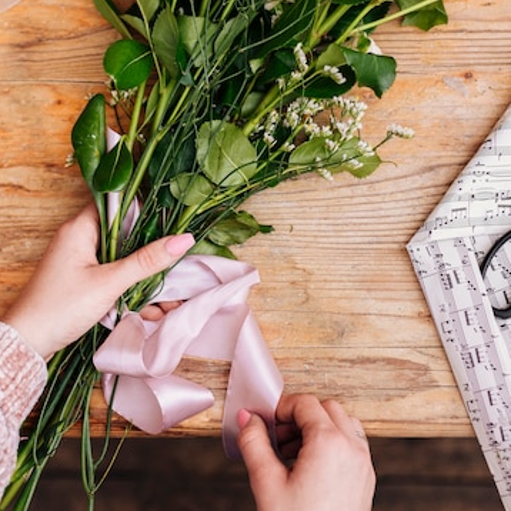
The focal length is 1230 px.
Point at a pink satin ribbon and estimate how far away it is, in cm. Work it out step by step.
Position in the image: (189, 334)
Endpoints: (112, 132), (231, 457)
Size in pixels = √((231 − 112)² + (457 − 132)²) = 346 px
Real size ≈ 27.0 cm
Distance = focal length × real size / size in pixels = 1230 × 27.0 / 346 = 96.0 cm
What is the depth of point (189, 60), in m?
0.90
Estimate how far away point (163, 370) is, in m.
0.94
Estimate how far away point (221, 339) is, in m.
0.97
